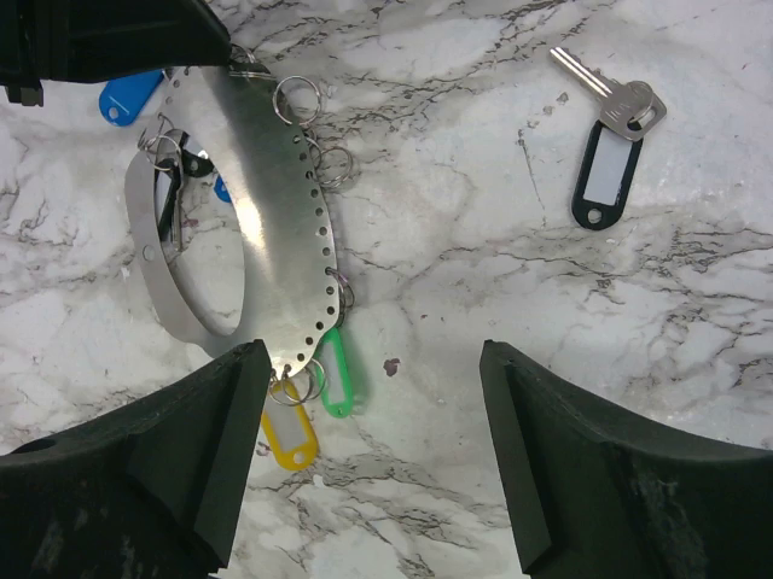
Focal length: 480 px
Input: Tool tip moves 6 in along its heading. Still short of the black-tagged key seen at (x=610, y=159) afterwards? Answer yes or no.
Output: No
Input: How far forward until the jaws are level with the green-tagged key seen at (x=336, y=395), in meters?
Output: 0.035 m
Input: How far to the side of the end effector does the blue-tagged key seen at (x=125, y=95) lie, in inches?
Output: 5.5 in left
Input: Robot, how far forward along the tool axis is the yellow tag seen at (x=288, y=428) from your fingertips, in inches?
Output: 1.0 in
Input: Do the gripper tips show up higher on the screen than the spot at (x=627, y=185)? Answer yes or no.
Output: No
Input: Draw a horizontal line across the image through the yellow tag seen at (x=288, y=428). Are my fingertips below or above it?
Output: Above
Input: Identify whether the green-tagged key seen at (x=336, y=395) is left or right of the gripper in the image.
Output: Left
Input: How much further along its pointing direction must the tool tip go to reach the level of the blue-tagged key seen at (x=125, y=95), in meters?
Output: 0.170 m
